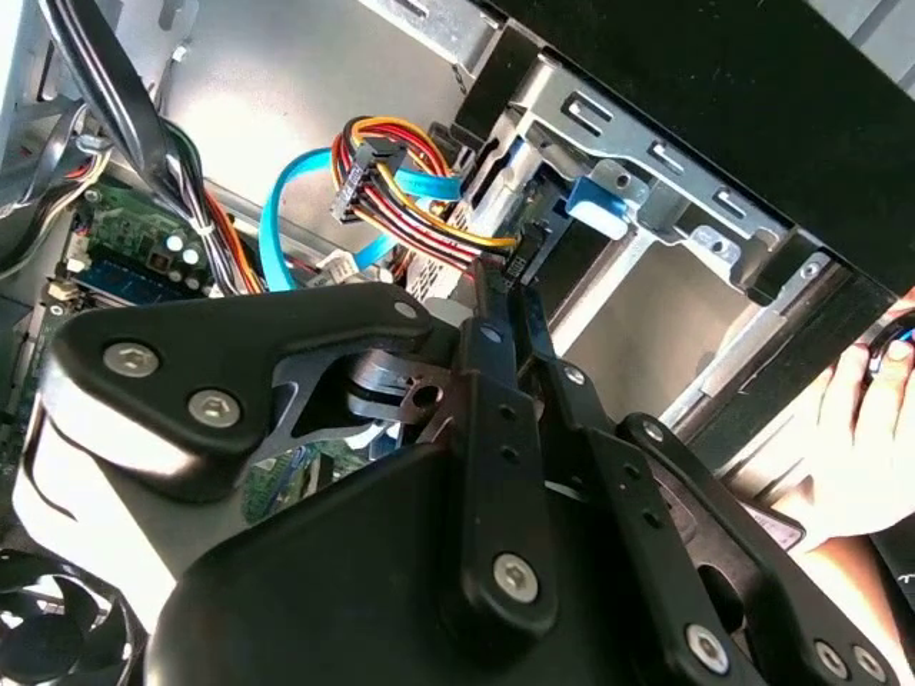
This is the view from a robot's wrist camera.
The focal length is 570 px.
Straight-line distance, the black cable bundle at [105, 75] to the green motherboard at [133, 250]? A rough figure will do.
About 16 centimeters.
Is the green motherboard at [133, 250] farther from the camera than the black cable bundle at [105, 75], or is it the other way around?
The green motherboard.
